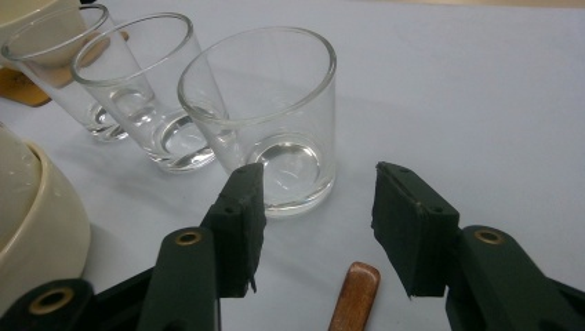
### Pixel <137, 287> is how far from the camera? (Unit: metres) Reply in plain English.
Pixel <137, 287> has a depth from the camera of 0.07 metres.

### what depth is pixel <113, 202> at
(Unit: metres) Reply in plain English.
Pixel <113, 202> has a depth from the camera of 0.21 metres.

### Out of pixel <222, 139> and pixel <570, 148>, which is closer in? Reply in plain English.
Pixel <222, 139> and pixel <570, 148> differ in depth, and the closer of them is pixel <222, 139>.

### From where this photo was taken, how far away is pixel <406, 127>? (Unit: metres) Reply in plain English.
Along the camera's viewing axis, pixel <406, 127> is 0.21 metres out.

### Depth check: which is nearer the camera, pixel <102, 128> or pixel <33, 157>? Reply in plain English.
Checking pixel <102, 128> against pixel <33, 157>, the one with less depth is pixel <33, 157>.

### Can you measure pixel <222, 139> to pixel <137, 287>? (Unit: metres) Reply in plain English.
Straight-line distance, pixel <222, 139> to pixel <137, 287>: 0.07 metres.

